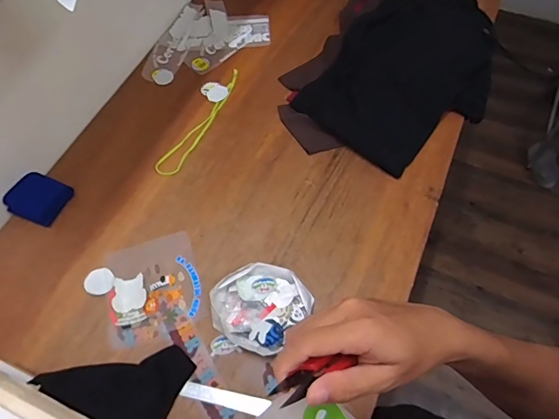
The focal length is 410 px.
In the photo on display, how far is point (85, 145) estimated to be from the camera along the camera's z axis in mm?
1068

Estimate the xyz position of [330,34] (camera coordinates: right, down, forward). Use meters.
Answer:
(0.146, -0.506, 1.194)

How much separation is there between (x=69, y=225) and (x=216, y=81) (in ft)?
1.767

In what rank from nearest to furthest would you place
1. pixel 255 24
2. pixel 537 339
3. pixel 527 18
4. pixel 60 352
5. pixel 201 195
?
pixel 60 352 → pixel 201 195 → pixel 255 24 → pixel 537 339 → pixel 527 18

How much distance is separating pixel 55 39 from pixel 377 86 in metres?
0.771

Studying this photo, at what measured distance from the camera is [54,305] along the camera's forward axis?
86.4 cm

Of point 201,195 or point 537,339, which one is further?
point 537,339

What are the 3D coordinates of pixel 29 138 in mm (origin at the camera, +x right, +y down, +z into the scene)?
(-587, -166, 971)

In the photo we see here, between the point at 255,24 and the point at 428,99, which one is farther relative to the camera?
the point at 255,24

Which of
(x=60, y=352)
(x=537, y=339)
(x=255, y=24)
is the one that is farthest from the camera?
(x=537, y=339)

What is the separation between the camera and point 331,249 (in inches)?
35.70

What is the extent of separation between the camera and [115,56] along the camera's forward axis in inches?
43.95

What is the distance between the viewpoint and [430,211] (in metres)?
0.921

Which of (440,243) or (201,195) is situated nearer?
(201,195)

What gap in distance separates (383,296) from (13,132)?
898mm

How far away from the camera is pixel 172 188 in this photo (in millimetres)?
1003

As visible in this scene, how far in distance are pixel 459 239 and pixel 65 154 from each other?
149.5 cm

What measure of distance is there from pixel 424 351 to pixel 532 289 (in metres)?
1.652

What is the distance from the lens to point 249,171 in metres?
1.010

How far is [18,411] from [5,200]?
0.527m

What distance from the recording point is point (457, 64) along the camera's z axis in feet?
3.533

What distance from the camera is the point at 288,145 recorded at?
103.1 centimetres

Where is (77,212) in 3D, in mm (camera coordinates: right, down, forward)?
(-476, 7, 972)
